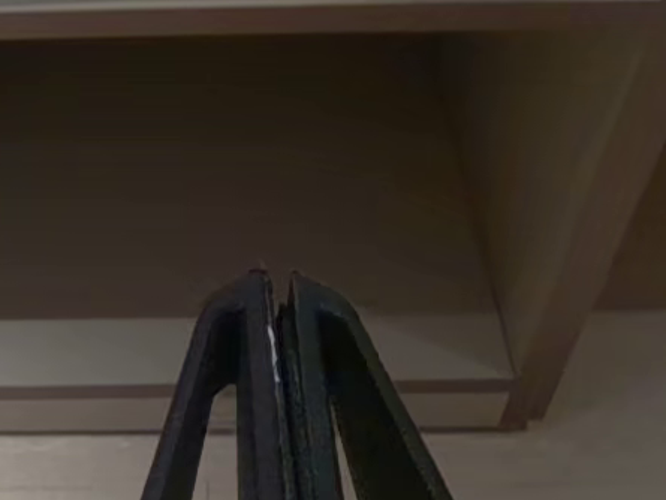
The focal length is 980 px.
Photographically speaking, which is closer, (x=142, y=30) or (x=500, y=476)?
(x=142, y=30)

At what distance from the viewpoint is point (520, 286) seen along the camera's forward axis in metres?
0.82

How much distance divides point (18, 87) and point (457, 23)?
0.61m

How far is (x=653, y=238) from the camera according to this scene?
1066 mm

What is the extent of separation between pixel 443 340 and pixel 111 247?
31.3 cm

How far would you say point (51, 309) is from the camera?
839mm

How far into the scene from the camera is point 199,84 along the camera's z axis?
3.478 feet

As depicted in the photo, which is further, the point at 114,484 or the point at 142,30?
the point at 114,484

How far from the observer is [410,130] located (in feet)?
3.40

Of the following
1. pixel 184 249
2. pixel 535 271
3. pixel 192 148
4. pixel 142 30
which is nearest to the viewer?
pixel 142 30

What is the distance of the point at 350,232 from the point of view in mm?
930

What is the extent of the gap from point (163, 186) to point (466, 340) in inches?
12.90

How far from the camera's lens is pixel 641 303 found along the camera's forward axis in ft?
3.29

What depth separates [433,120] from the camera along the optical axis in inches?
41.27

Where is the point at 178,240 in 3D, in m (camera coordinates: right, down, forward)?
(-0.145, -0.010, 0.907)

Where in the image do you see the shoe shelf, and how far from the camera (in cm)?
(38, 352), 80.7 cm

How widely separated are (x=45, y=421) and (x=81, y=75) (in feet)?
1.37

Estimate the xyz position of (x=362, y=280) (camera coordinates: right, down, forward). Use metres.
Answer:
(0.025, 0.028, 0.887)
